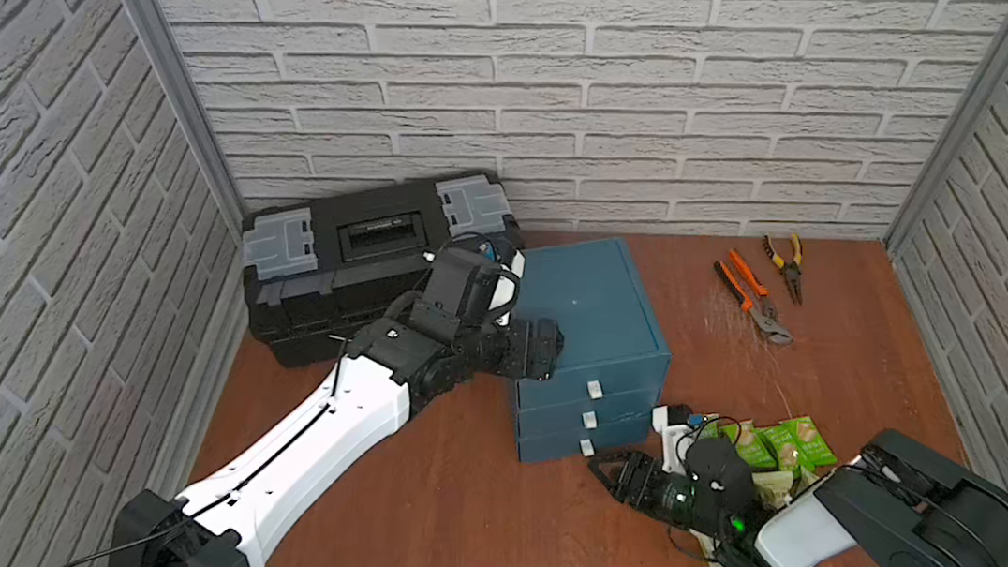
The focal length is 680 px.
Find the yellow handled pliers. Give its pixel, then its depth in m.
(793, 278), 1.170 m
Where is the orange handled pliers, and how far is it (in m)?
(752, 295), 1.149 m
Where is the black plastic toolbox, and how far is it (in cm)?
(316, 276), 94.2 cm
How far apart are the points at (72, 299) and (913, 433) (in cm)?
113.4
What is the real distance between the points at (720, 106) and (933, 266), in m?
0.472
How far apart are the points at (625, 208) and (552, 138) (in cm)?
20.1
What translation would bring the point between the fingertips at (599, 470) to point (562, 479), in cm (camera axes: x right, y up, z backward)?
-4.9, -1.7, -2.2
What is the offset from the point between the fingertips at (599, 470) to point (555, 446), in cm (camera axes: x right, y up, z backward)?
-5.8, 3.3, -0.1
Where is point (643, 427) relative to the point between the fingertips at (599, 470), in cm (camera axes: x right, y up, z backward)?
5.6, 6.3, 2.4
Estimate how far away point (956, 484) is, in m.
0.525
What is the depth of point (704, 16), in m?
0.952
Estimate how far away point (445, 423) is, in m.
1.000
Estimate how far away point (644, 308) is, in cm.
84.8
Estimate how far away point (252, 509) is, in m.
0.448
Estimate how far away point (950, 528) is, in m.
0.496
